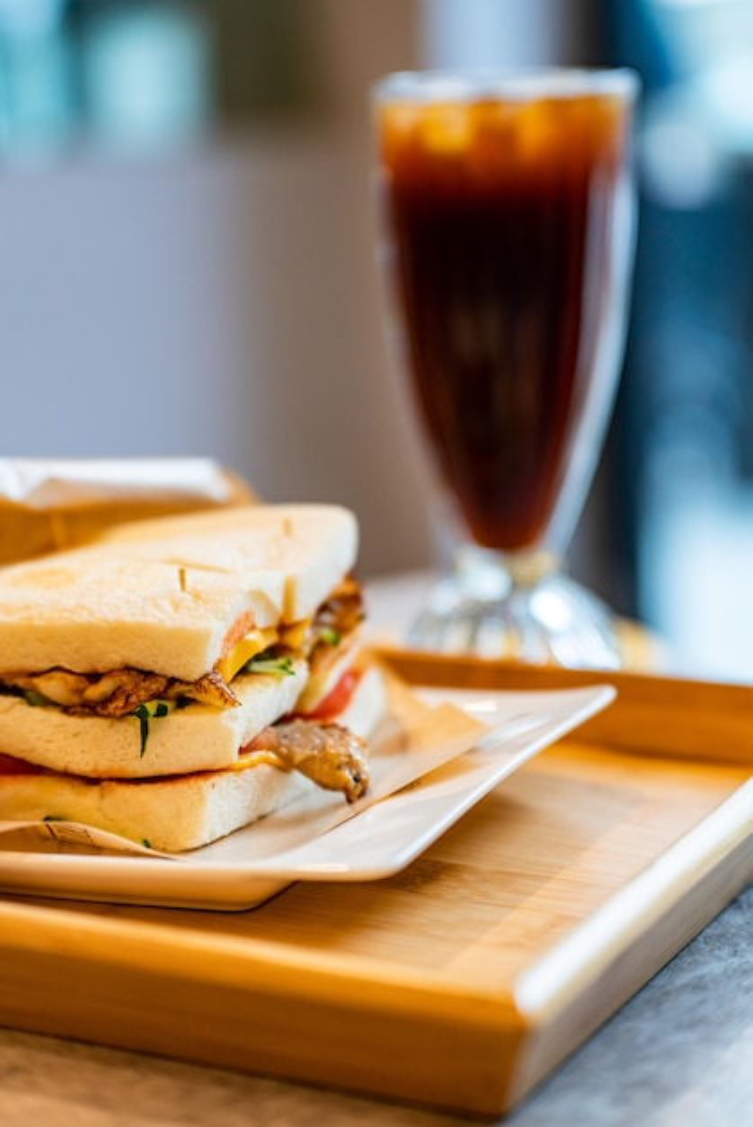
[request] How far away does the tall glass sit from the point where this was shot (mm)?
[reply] 820 millimeters
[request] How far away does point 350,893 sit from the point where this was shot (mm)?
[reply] 604 millimeters
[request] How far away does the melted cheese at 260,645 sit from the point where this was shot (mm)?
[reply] 649 millimeters
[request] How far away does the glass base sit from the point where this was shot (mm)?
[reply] 827 millimeters
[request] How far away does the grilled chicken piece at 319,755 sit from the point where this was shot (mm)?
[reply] 639 millimeters
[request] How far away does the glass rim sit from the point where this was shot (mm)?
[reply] 816 millimeters
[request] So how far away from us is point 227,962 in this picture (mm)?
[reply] 550 millimeters
